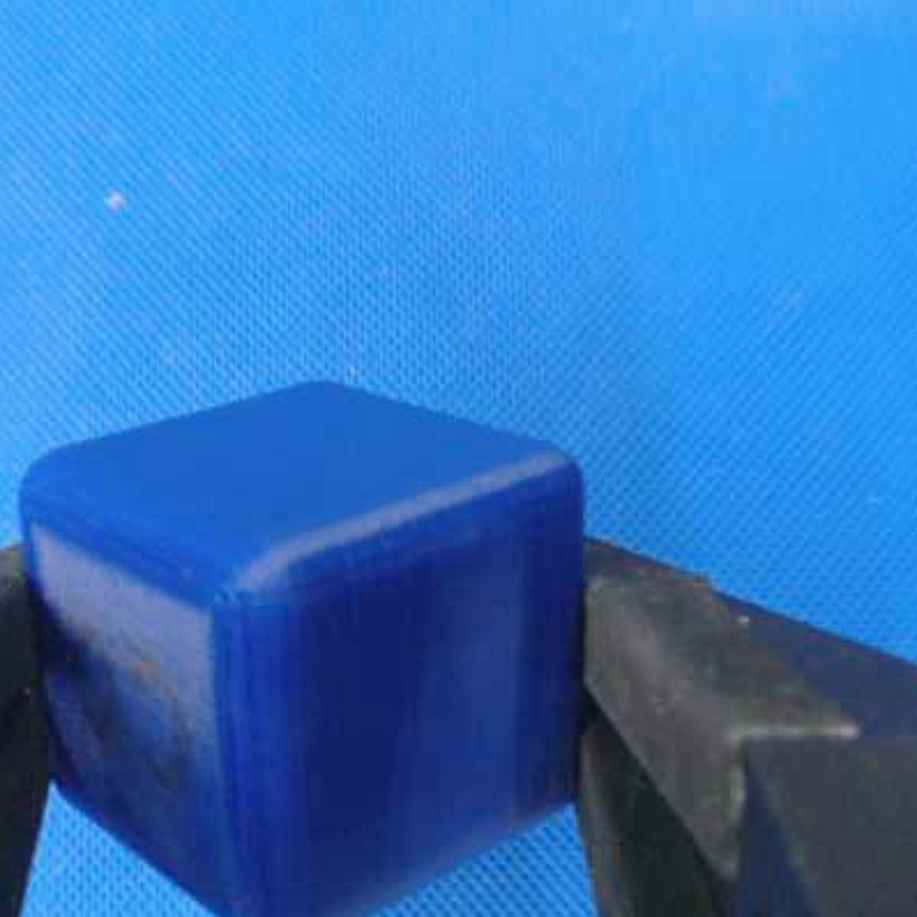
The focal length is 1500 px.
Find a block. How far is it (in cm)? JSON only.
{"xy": [307, 648], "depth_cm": 11.4}
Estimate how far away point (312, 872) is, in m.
0.12
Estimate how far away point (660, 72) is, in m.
0.22
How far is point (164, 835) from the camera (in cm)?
13.0
